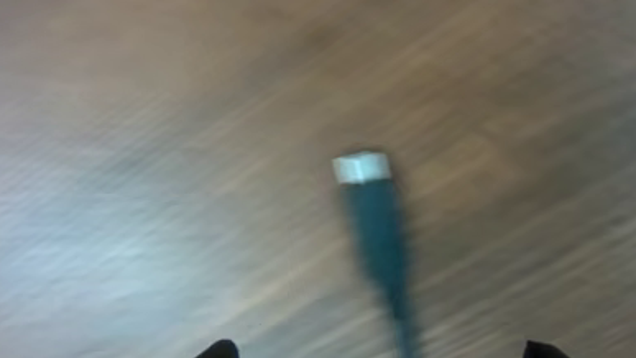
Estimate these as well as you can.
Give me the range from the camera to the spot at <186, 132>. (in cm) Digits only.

14.0

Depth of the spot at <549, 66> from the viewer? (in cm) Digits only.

12.0

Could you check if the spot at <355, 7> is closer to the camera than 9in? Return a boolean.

true

